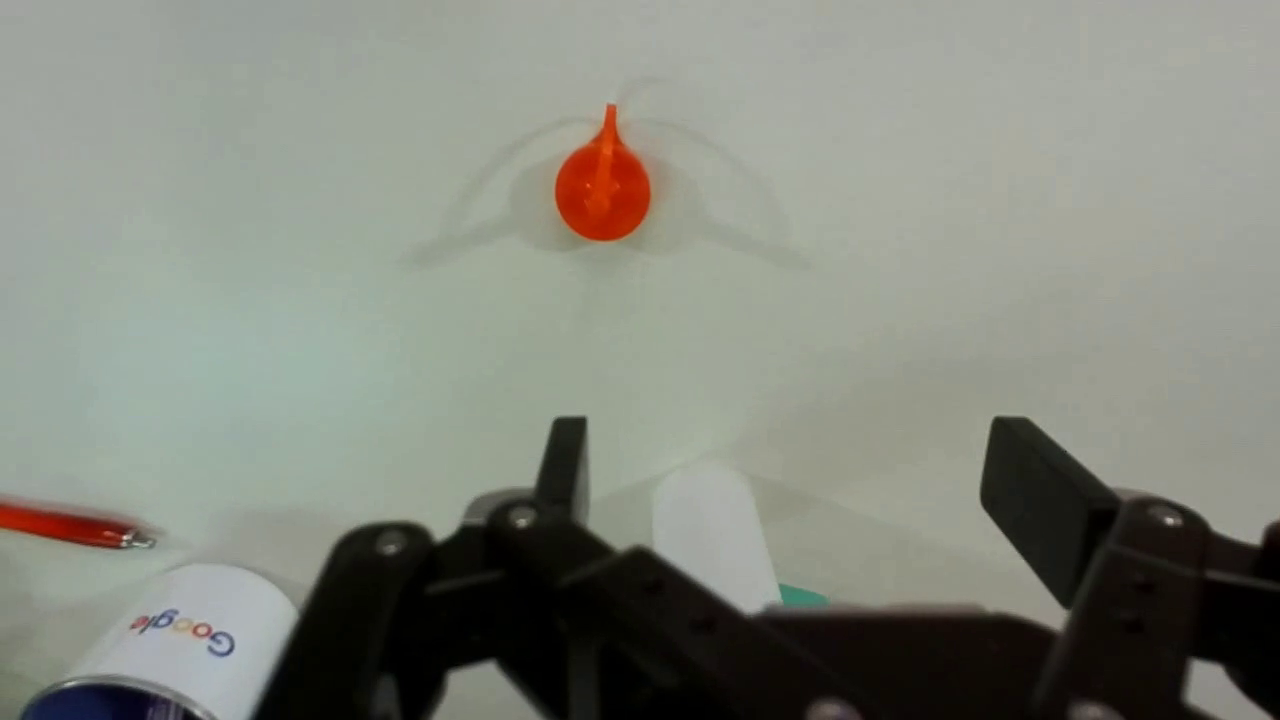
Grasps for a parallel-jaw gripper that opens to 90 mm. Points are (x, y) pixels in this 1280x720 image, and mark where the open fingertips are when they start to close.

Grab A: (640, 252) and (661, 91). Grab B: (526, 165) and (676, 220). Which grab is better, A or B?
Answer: B

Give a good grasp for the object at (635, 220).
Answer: [[539, 169], [670, 199]]

